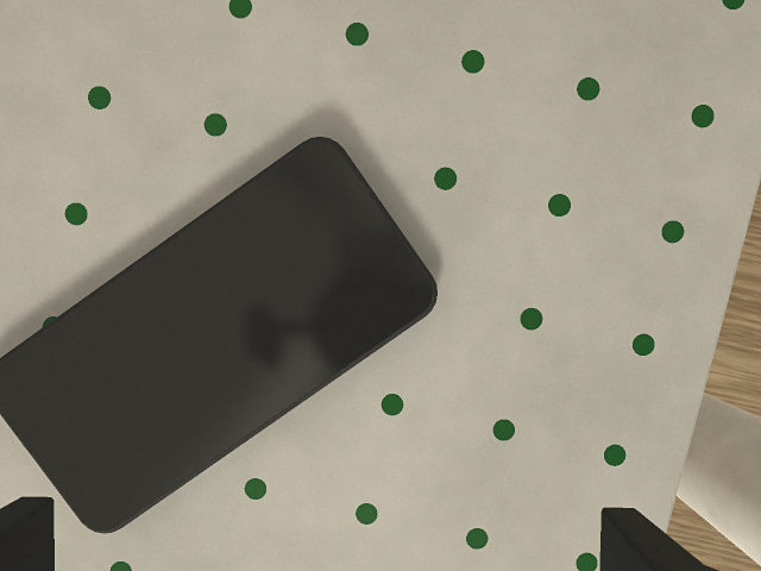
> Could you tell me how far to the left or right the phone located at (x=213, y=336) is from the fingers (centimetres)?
5.2 centimetres to the left.
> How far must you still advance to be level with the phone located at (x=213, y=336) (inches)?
Approximately 4.5 inches.
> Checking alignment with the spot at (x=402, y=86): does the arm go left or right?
Right.
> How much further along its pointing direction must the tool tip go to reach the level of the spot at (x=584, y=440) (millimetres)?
Approximately 126 millimetres.
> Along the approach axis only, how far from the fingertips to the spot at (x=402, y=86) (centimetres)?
Approximately 12.2 centimetres.
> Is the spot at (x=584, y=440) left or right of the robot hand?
Right.
